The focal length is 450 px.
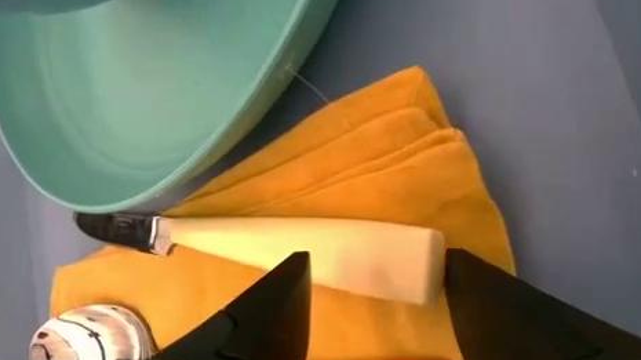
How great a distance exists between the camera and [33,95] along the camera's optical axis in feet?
0.749

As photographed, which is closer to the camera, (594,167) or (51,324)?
(594,167)

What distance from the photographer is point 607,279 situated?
92 mm

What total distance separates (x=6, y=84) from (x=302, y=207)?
0.610 ft

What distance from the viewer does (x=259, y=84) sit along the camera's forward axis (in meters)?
0.116

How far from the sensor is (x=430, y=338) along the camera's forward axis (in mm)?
109

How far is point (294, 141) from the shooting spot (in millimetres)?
137

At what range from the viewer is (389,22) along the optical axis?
0.127m

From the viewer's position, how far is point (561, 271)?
0.097 metres

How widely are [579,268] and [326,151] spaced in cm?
7.1

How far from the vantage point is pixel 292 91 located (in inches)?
5.88

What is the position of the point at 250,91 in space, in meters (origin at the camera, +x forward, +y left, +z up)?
(0.117, 0.018, 0.023)

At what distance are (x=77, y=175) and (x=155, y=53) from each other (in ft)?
0.203

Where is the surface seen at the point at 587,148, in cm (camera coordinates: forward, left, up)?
(9.5, -5.8, 0.7)

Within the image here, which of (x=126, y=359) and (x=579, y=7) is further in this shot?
(x=126, y=359)

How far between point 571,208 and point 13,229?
30.6 cm

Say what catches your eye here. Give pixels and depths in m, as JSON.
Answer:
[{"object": "cream handle", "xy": [349, 253], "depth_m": 0.113}, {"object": "napkin", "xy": [356, 203], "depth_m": 0.122}]

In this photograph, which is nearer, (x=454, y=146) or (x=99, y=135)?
(x=454, y=146)
